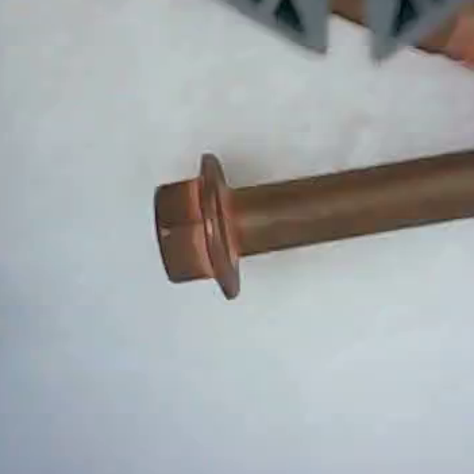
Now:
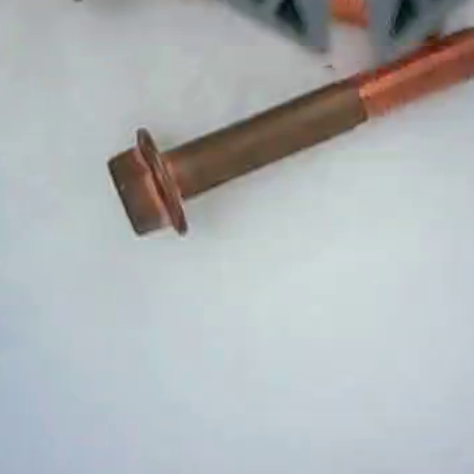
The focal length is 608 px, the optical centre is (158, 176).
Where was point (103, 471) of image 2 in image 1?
out of view
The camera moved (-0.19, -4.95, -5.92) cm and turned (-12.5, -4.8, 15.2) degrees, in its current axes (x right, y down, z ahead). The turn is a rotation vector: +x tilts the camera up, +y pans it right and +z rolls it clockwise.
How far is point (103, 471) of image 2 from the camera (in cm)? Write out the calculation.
Match in image 1: out of view, so can't triangulate
Depth ≈ 23.3 cm
